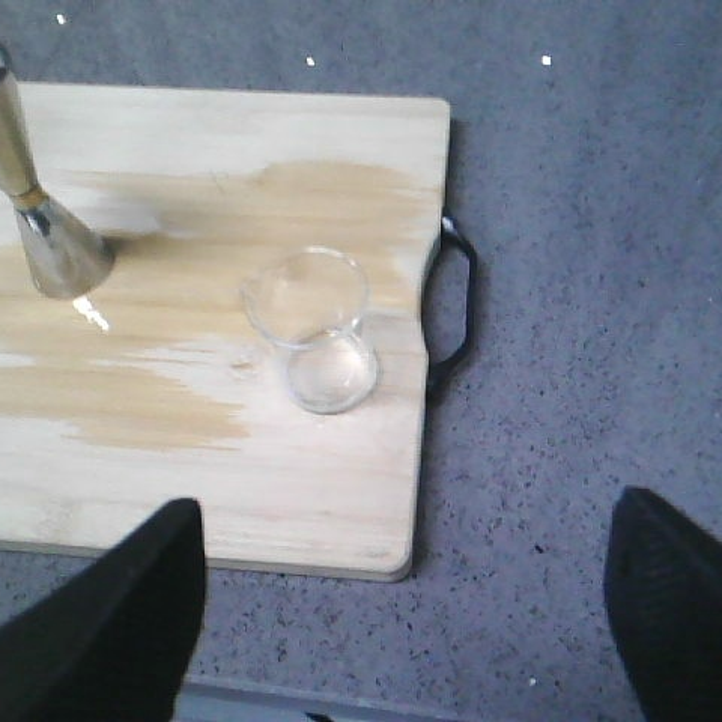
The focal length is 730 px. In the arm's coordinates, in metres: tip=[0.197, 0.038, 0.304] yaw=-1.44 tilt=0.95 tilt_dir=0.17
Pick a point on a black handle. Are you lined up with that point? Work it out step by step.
Black handle: pixel (453, 307)
Going straight down, the gripper lands at: (457, 714)
Gap right in the picture ≈ 0.011 m
Gap up in the picture ≈ 0.185 m
Picture right, in the arm's axes = (cos(yaw), sin(yaw)) = (cos(-1.44), sin(-1.44)) = (0.130, -0.991)
Picture up, in the arm's axes = (-sin(yaw), cos(yaw)) = (0.991, 0.130)
Move = gap right * picture right + gap up * picture up = 0.011 * (0.130, -0.991) + 0.185 * (0.991, 0.130) = (0.185, 0.013) m
New position = tip + move = (0.197, 0.038) + (0.185, 0.013) = (0.382, 0.051) m
Distance to move = sqrt(0.185^2 + 0.013^2) = 0.185 m
Lined up (within 0.02 m)? 0.185 >= 0.02, so no
